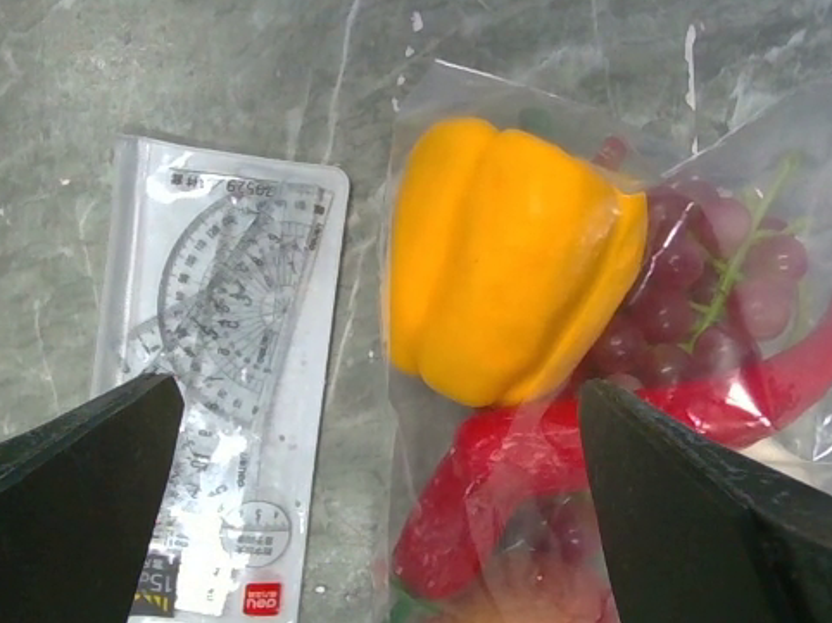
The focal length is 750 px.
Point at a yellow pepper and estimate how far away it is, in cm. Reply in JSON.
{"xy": [518, 237], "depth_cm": 19.6}
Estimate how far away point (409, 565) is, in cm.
23.1
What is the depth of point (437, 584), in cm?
22.9
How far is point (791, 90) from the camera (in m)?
0.28
